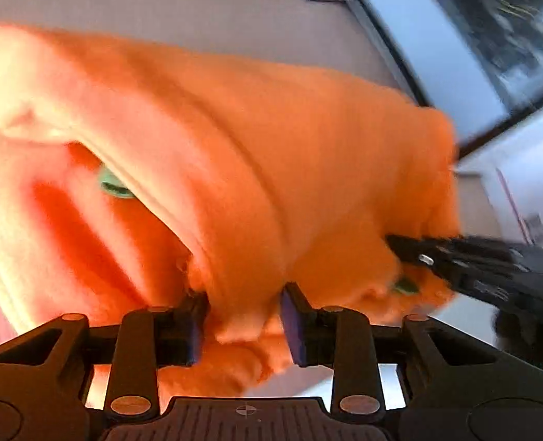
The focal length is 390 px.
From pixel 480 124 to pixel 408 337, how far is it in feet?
1.316

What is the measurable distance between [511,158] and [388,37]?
0.888 feet

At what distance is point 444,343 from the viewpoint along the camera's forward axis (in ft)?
0.275

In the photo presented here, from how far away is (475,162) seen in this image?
43.6 cm

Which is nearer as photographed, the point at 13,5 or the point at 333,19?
the point at 13,5

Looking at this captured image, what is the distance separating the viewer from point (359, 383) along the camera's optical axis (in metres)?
0.069

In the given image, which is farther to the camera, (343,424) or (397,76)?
(397,76)

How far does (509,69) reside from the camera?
0.358m

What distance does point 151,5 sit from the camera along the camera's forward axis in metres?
0.239

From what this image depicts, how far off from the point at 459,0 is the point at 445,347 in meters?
0.466

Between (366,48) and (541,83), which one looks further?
(366,48)

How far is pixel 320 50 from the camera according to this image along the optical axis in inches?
14.84

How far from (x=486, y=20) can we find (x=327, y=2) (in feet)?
0.708

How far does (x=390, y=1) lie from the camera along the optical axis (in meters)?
0.455

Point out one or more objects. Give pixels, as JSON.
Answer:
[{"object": "orange fleece garment", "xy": [160, 146]}]

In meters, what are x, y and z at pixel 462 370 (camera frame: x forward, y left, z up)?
(0.068, -0.039, -0.031)

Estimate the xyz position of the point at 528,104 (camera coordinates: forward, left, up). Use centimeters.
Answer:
(35.0, -29.0, 12.2)

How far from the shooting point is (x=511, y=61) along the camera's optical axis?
0.354m
